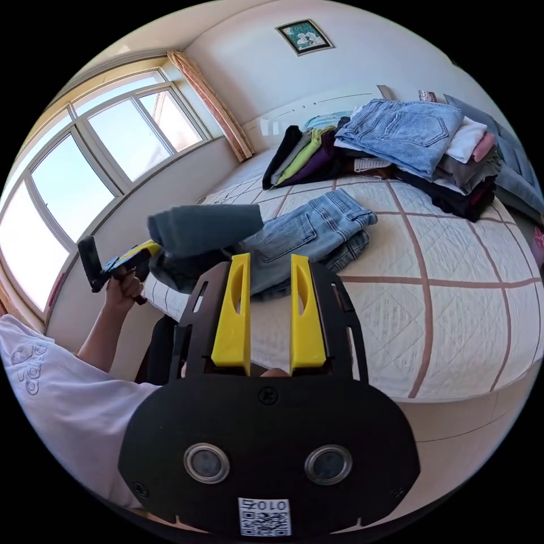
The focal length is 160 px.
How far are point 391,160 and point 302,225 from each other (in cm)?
29.4

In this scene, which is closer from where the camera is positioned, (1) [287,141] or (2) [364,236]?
(2) [364,236]

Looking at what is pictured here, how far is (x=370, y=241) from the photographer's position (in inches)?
10.60

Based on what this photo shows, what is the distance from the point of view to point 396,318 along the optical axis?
173mm

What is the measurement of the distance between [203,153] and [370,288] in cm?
189.7

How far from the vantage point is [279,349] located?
24.0 cm

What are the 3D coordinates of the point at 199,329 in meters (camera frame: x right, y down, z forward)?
(-0.035, 0.025, 0.070)

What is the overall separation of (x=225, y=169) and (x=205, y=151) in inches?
12.64

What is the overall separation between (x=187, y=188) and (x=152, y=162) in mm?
547

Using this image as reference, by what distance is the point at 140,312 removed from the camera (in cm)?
101.8

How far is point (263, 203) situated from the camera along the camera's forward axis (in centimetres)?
58.8

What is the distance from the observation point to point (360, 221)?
0.807ft

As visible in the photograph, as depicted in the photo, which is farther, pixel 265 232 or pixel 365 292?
pixel 265 232

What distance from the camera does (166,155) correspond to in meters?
1.144

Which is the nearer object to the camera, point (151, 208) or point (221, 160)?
point (151, 208)

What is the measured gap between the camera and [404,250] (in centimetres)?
22.5

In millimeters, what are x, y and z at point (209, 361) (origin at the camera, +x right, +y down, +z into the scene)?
(-27, 37, 61)
